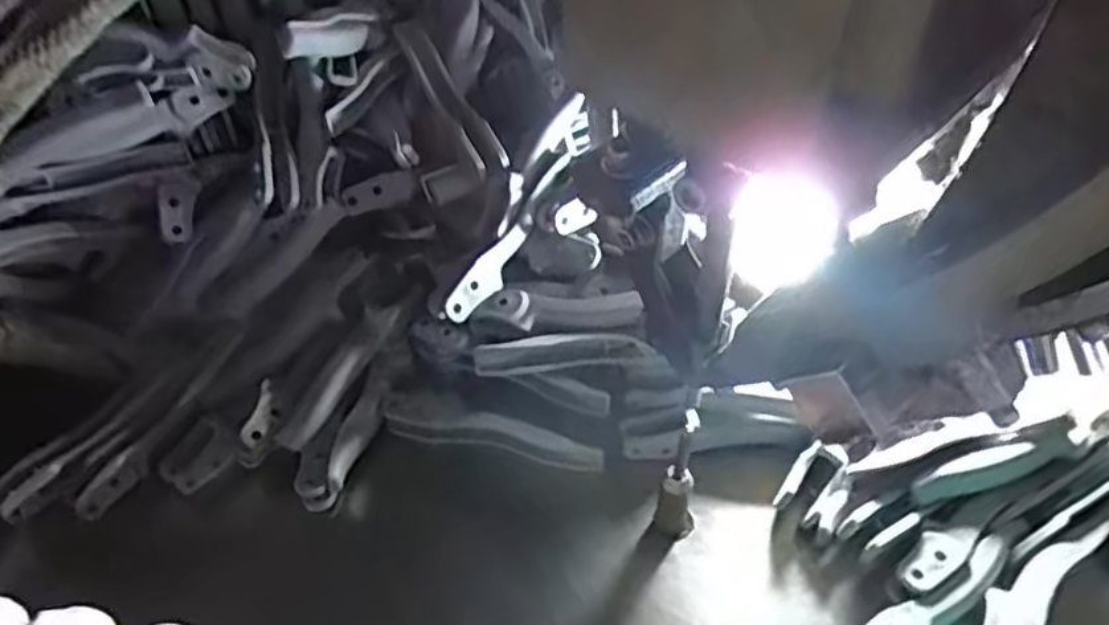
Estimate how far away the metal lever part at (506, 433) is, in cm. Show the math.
Endpoints: (383, 411), (604, 452)
Real size ≈ 12.6 cm
Size in the image = √((604 - 383)² + (452 - 411)²) = 225 px
Focal length ≈ 790 px
Depth = focal length × real size / size in the image = 790 × 12.6 / 225 = 44.2 cm
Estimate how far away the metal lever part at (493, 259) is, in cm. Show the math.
Endpoints: (584, 95), (445, 318)
Real size ≈ 15.6 cm
Size in the image = √((584 - 445)² + (318 - 95)²) = 263 px
Depth = focal length × real size / size in the image = 790 × 15.6 / 263 = 46.9 cm
